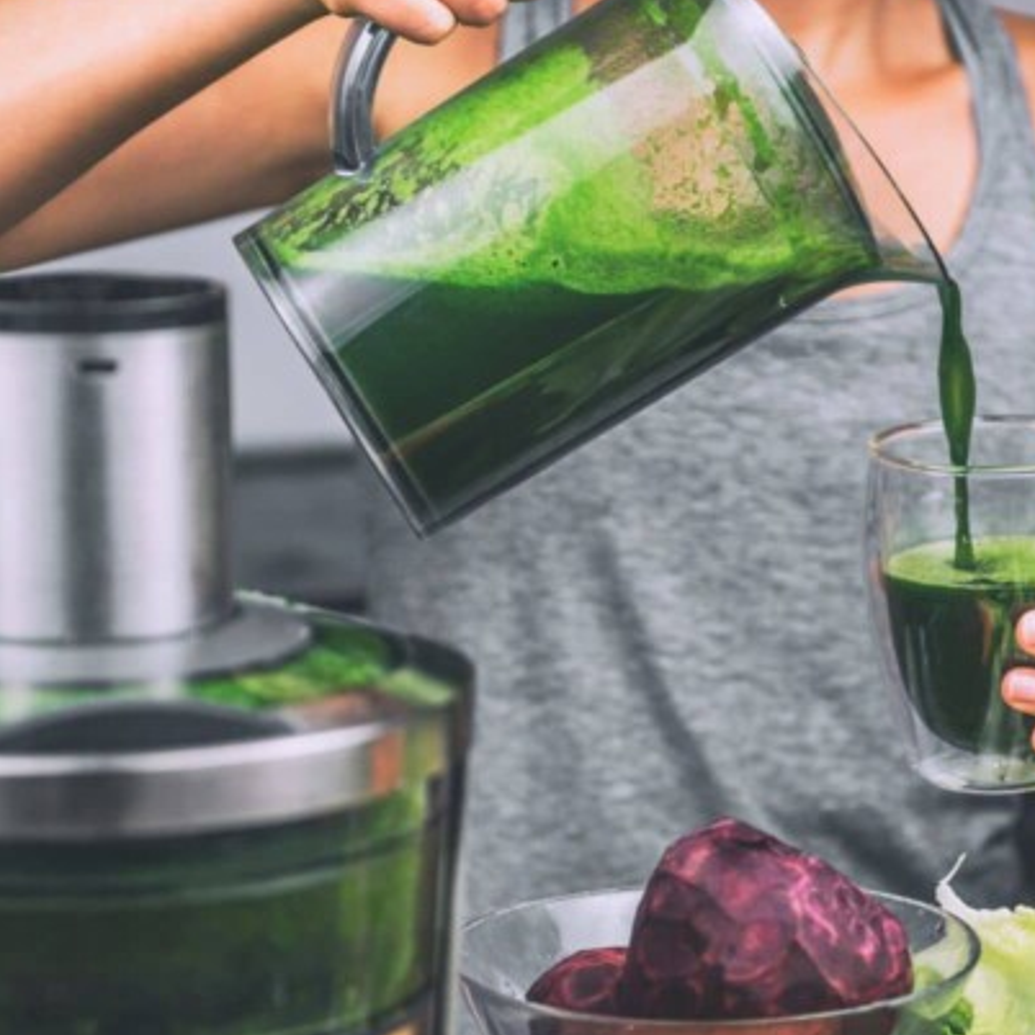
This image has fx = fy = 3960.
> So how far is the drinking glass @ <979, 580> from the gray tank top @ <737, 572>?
About 0.51 m apart.
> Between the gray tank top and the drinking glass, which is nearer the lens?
The drinking glass is nearer.
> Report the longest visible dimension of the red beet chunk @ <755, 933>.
It's about 0.08 m long.
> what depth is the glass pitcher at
Roughly 1.17 m from the viewpoint.
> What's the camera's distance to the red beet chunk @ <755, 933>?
It's about 1.12 m away.
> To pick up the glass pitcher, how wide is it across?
Close to 0.14 m.
